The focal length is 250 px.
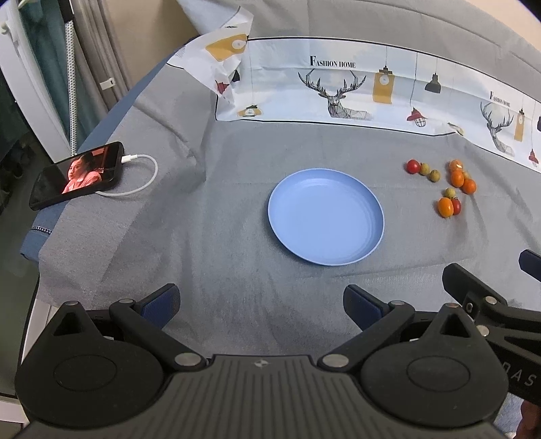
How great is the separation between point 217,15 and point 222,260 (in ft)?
1.926

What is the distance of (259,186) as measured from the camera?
458mm

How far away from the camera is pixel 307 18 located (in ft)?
1.544

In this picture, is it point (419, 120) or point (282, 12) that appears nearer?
point (282, 12)

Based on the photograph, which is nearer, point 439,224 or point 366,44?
point 439,224

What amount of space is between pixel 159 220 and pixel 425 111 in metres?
0.746

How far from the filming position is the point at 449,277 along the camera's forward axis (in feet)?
0.397

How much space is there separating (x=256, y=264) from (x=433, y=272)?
0.292 m

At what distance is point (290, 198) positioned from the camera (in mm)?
429

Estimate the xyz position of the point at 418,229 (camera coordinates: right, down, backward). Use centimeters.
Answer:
(28.0, 0.6, -39.4)

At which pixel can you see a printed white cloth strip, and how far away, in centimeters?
(338, 84), 59.9 centimeters

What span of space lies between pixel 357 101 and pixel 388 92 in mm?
105

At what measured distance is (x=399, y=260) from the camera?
1.190ft

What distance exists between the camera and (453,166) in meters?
0.450

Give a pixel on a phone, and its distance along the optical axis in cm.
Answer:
[76,176], 25.8 cm

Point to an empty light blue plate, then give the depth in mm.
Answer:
(298,236), 392 mm

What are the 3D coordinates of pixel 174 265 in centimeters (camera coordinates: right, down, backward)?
(-12.1, 5.4, -32.1)

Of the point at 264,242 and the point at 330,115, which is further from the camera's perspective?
the point at 330,115

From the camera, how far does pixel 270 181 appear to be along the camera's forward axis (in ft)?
1.519

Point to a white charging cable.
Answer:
(157, 168)

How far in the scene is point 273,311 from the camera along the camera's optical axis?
13.18 inches
